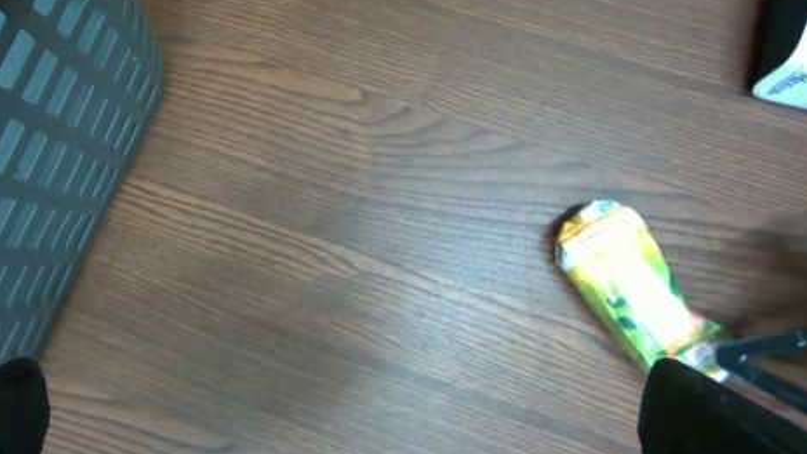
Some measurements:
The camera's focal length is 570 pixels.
- Find the pouch. Give the pixel, then the depth in meters.
- (628, 294), 0.383 m
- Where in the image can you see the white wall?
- The camera can't see the white wall from here.
